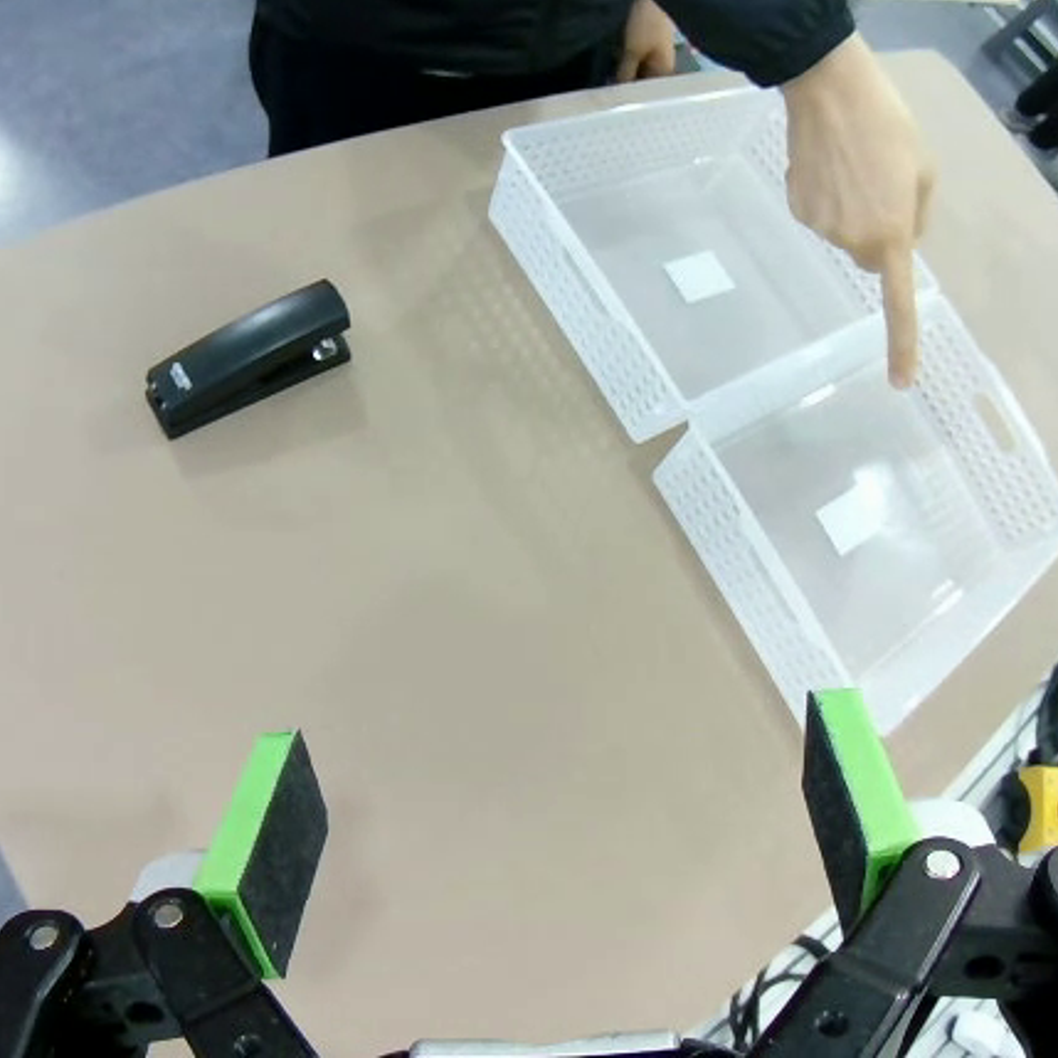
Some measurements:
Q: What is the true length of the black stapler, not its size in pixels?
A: Somewhere around 117 millimetres.
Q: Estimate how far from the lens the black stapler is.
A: Around 468 millimetres.
